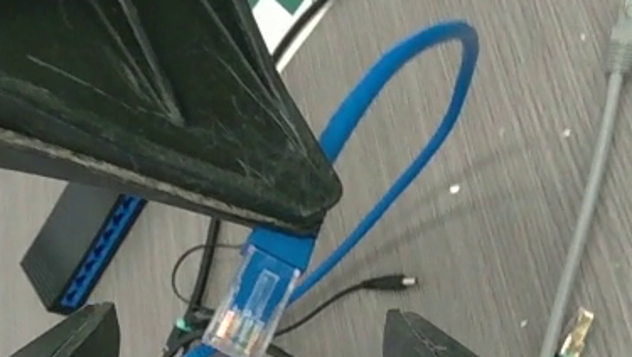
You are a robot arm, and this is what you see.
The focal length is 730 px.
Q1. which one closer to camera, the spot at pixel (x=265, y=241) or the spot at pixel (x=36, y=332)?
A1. Of the spot at pixel (x=265, y=241) and the spot at pixel (x=36, y=332), the one in front from the camera's view is the spot at pixel (x=265, y=241).

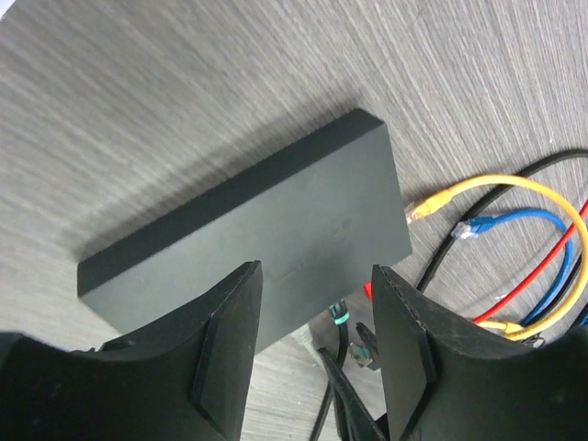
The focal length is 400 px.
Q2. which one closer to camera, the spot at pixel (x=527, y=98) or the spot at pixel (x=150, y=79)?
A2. Of the spot at pixel (x=527, y=98) and the spot at pixel (x=150, y=79), the one in front from the camera's view is the spot at pixel (x=150, y=79).

